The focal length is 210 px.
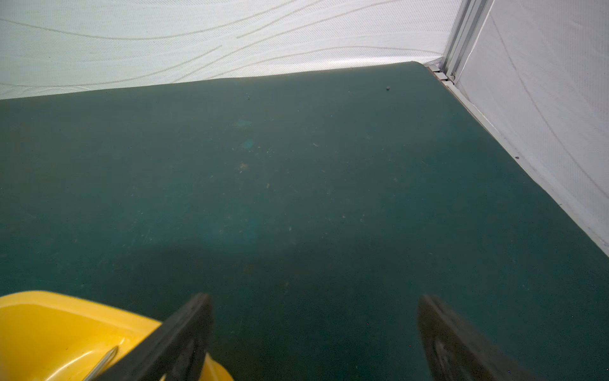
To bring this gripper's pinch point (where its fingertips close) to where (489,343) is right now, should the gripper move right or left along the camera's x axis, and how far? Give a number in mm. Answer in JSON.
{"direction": "right", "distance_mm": 52}

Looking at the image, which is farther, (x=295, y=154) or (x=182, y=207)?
(x=295, y=154)

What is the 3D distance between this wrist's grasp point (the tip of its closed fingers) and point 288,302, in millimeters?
84

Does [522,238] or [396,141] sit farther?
[396,141]

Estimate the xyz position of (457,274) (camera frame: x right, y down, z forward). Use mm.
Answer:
(129, 68, 181)

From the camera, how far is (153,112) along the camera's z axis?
0.349 meters

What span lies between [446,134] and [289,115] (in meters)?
0.227

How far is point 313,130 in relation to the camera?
0.307 m

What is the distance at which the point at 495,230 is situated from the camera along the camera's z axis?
204 mm

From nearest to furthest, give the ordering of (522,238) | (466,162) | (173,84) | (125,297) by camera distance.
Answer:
(125,297) < (522,238) < (466,162) < (173,84)

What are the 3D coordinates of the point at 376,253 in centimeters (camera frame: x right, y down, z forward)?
(6.4, 5.5, 19.3)

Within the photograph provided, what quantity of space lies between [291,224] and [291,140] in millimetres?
125

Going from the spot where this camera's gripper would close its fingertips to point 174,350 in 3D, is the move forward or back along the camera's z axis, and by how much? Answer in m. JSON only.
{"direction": "back", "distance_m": 0.023}

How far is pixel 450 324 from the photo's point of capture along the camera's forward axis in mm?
74

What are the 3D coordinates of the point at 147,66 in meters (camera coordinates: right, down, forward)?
(-0.283, -0.202, 0.379)

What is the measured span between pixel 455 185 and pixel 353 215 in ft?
0.408

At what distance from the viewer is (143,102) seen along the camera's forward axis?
14.60 inches

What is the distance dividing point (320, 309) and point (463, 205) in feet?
0.582

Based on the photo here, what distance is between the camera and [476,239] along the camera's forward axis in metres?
0.199

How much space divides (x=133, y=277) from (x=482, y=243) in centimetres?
31.3

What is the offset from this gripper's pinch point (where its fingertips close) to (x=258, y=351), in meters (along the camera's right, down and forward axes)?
(-0.038, 0.056, 0.055)

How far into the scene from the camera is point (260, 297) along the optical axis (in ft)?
0.564

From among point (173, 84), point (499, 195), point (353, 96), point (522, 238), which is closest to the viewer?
point (522, 238)

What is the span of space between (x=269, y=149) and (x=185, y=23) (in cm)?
25.0

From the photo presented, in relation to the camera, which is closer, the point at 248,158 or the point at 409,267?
the point at 409,267

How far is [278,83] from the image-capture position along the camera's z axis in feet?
1.306

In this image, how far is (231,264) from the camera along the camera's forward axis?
0.189 meters
